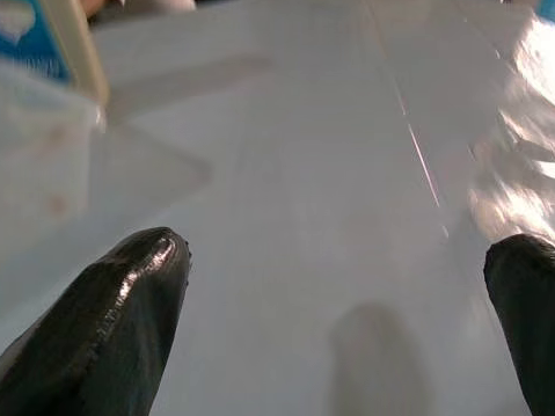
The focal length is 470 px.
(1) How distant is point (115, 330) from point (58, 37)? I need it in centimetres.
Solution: 26.0 centimetres
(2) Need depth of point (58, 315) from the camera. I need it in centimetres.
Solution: 6.7 centimetres
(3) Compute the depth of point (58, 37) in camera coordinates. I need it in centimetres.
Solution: 27.8 centimetres
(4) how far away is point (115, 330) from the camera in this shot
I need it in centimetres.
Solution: 6.8 centimetres
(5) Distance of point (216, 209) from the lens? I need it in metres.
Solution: 0.237 metres
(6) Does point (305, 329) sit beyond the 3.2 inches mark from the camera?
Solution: yes
